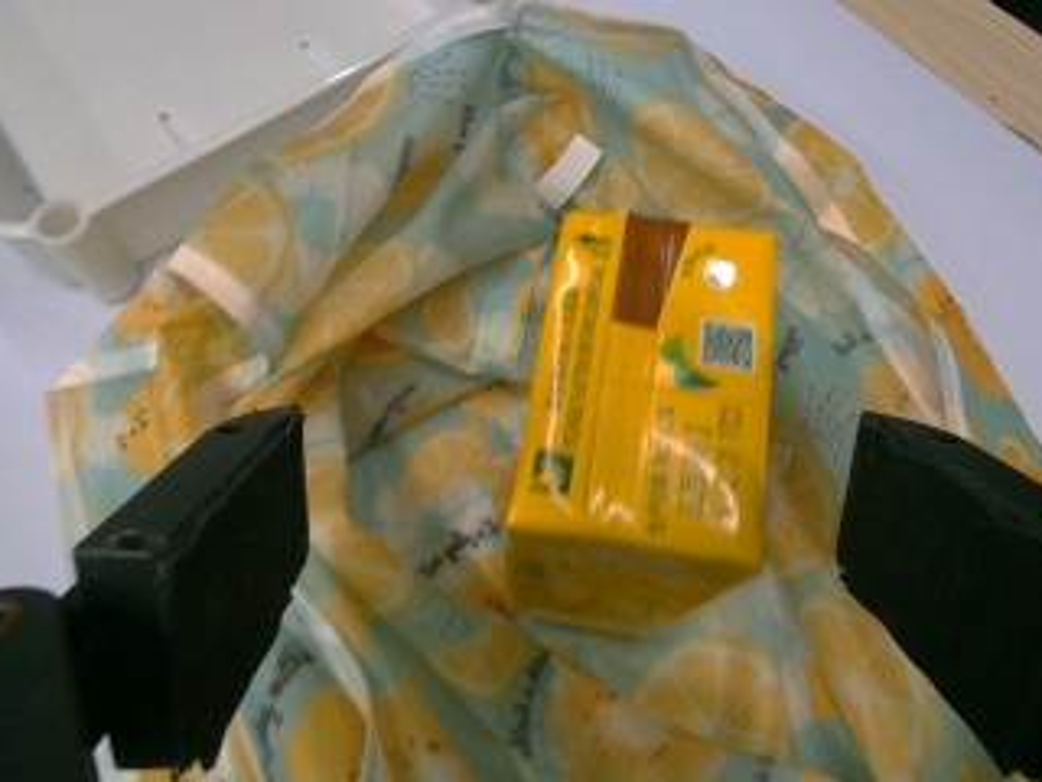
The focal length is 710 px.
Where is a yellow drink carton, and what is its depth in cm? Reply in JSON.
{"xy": [646, 428], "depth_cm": 11.6}
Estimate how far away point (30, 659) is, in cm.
5.6
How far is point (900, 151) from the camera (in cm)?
28.4
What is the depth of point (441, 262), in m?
0.20
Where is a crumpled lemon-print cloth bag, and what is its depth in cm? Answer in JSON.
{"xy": [415, 327], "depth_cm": 22.0}
